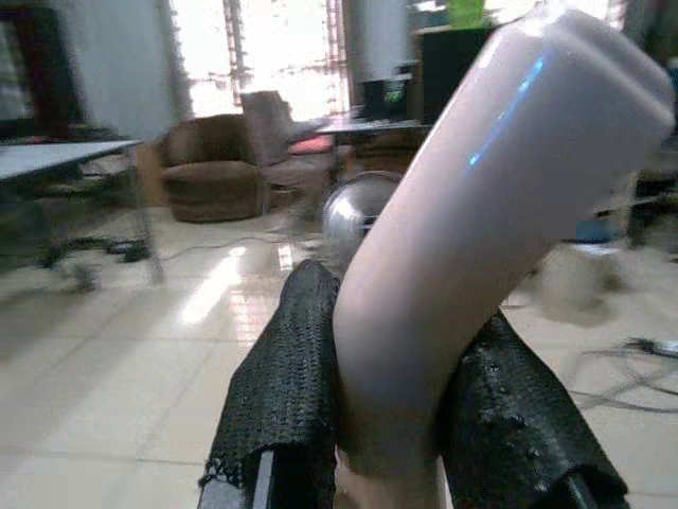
Q: distance between point (486, 304) and point (426, 224), in centimetres? Digits only. 1.5
I want to know how far point (366, 470) is from the camera. I need it in centimetres. Digits only. 7.8
please estimate depth for point (487, 52)
I need it in centimetres. Digits only. 6.7
What is the true 3D distance from point (442, 325) to point (353, 380), in centimetres? Digits only. 1.8
